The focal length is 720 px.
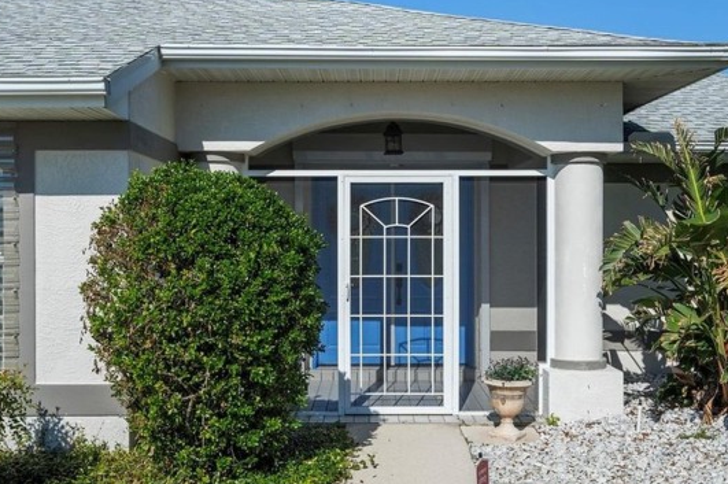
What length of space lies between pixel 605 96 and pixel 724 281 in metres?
2.26

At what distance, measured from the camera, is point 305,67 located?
272 inches

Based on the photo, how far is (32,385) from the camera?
637 cm

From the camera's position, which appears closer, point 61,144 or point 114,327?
point 114,327

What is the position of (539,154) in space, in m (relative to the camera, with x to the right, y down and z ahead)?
(1.88, -0.94, 7.74)

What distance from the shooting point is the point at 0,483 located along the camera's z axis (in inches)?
221

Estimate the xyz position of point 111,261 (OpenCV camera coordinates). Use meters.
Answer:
(-1.97, 0.15, 5.60)

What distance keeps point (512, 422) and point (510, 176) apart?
2.60 metres

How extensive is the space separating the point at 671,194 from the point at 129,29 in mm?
7040

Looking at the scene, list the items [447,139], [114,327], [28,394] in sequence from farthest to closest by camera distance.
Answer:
[447,139]
[28,394]
[114,327]

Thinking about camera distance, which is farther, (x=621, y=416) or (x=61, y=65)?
(x=621, y=416)

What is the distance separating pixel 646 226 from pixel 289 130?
3.75 m

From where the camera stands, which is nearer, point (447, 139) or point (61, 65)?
point (61, 65)

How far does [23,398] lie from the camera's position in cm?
610

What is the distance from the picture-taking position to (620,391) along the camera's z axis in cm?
745

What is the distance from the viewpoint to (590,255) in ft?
24.8

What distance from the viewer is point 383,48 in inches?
264

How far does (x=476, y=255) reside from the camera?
32.6 ft

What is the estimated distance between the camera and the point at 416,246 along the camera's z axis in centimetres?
807

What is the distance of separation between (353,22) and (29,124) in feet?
12.5

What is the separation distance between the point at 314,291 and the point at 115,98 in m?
2.27

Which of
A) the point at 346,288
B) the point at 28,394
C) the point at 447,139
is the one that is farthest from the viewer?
the point at 447,139

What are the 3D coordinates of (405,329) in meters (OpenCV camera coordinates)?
(0.48, 1.02, 8.33)
